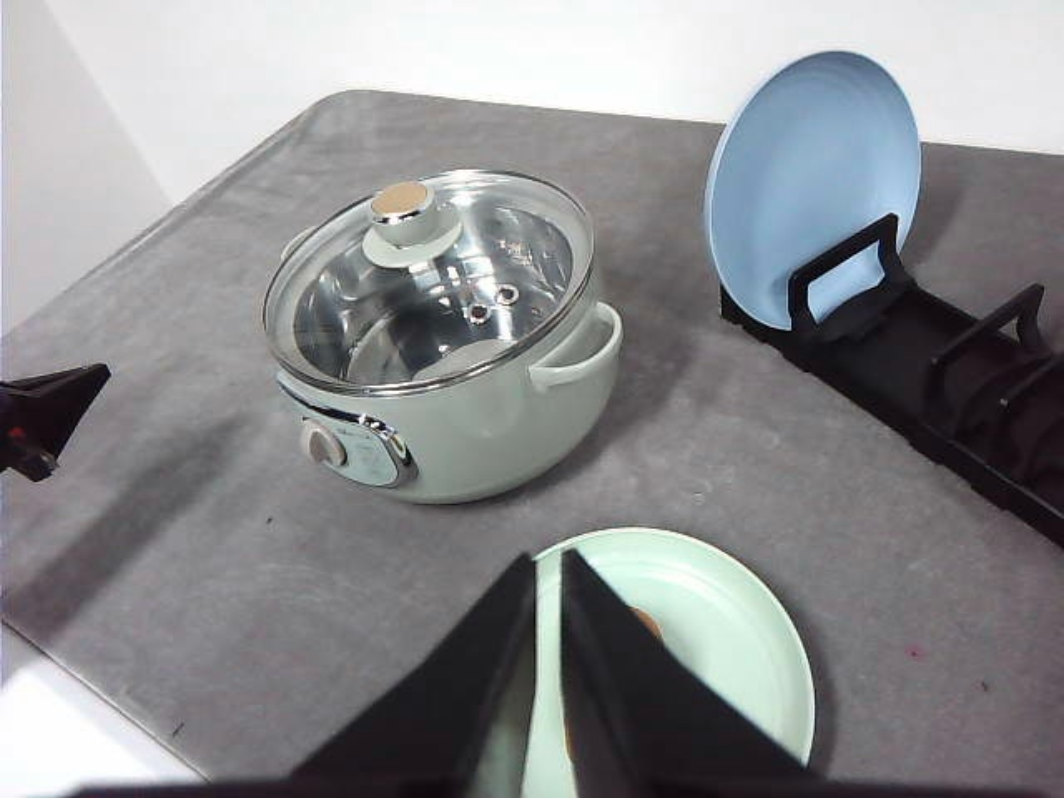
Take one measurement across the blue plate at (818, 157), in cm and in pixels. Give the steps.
Real size: about 18.9 cm
Opposite edges: (712, 253), (908, 107)
Size in pixels = sqrt((908 - 712)^2 + (253 - 107)^2) = 244 px
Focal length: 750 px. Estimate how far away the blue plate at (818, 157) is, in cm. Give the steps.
Depth = focal length * real size / size in pixels = 750 * 18.9 / 244 = 58.1 cm
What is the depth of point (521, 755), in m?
0.10
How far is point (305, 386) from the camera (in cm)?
48.6
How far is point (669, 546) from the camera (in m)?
0.48
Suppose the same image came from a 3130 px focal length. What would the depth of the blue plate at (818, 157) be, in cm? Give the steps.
Depth = focal length * real size / size in pixels = 3130 * 18.9 / 244 = 242.4 cm
